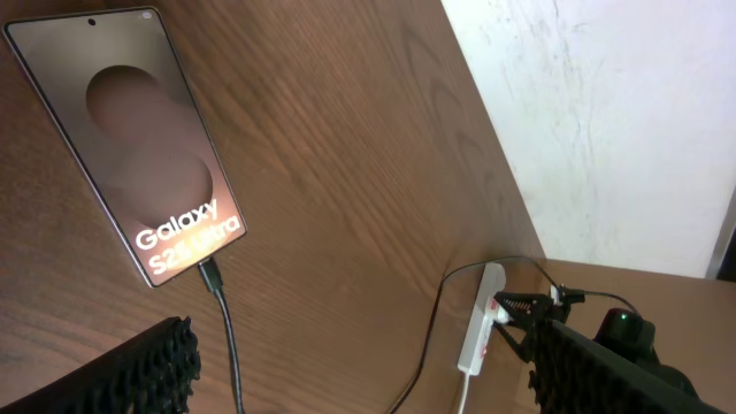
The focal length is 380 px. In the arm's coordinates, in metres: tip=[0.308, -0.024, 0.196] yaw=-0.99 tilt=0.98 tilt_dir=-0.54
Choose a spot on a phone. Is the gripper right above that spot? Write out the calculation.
Phone: at (98, 58)
Spot straight below the gripper: (90, 243)
Offset right in the picture ~ 0.005 m
Offset up in the picture ~ 0.107 m
Picture right, in the arm's axes = (cos(yaw), sin(yaw)) = (cos(-0.99), sin(-0.99)) = (0.549, -0.836)
Picture up, in the arm's axes = (-sin(yaw), cos(yaw)) = (0.836, 0.549)
Move = offset right * picture right + offset up * picture up = 0.005 * (0.549, -0.836) + 0.107 * (0.836, 0.549) = (0.092, 0.055) m
Goal = tip + move = (0.308, -0.024) + (0.092, 0.055) = (0.400, 0.031) m
Distance to move = sqrt(0.092**2 + 0.055**2) = 0.107 m
Lined up (within 0.02 m)? 0.107 >= 0.02, so no
